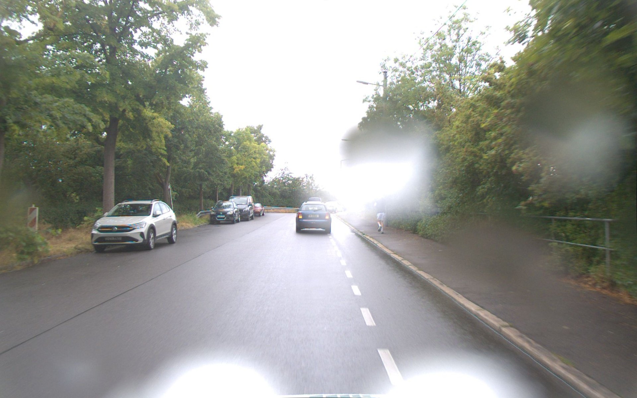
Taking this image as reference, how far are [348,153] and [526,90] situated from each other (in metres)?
36.2

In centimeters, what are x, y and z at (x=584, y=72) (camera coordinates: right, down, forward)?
(216, -97, 444)

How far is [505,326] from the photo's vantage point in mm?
6308

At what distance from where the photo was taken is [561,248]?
9.81 meters

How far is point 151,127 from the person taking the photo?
23123 millimetres

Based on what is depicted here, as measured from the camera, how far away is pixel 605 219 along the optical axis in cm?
962

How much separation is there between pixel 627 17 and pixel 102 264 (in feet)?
40.3

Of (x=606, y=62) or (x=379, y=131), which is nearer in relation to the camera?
(x=606, y=62)

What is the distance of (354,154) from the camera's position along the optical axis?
4302 centimetres

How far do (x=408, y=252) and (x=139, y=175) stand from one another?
2148 cm

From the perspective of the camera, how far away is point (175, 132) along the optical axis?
94.1 ft

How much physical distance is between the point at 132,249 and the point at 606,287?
13.9m

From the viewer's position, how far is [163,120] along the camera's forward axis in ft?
77.7

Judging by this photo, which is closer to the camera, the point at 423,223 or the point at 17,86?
the point at 17,86

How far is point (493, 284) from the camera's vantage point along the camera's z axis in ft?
31.1

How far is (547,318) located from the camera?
6.62m

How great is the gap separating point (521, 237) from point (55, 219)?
65.3 feet

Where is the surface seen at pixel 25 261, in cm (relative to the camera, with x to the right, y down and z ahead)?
(-730, 153, 1308)

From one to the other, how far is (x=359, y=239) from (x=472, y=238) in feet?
22.7

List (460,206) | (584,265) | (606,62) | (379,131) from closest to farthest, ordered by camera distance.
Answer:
(606,62) < (584,265) < (460,206) < (379,131)

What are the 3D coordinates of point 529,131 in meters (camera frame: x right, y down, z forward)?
(2.38, -0.71, 6.21)

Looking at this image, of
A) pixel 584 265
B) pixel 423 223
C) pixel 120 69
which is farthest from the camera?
pixel 423 223

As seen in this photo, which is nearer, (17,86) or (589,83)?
(589,83)
